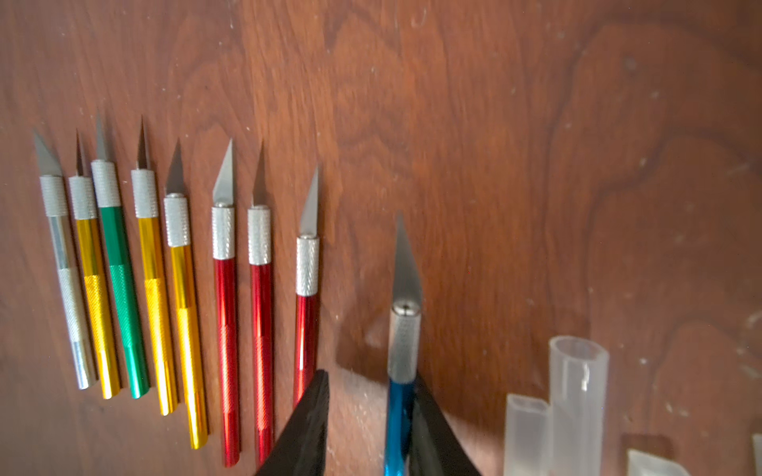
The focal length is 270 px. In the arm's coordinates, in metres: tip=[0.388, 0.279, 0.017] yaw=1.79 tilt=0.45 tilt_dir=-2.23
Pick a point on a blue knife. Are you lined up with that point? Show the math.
Blue knife: pixel (402, 350)
Going straight down, the gripper lands at: (375, 372)
Gap right in the picture ≈ 0.011 m
Gap up in the picture ≈ 0.013 m
Picture right, in the arm's axes = (cos(yaw), sin(yaw)) = (cos(1.79), sin(1.79)) = (-0.217, 0.976)
Picture up, in the arm's axes = (-sin(yaw), cos(yaw)) = (-0.976, -0.217)
Move = gap right * picture right + gap up * picture up = 0.011 * (-0.217, 0.976) + 0.013 * (-0.976, -0.217) = (-0.015, 0.008) m
Goal = tip + move = (0.388, 0.279) + (-0.015, 0.008) = (0.373, 0.287) m
Distance to move = sqrt((-0.015)^2 + 0.008^2) = 0.017 m
Lined up (within 0.02 m)? 0.017 < 0.02, so yes
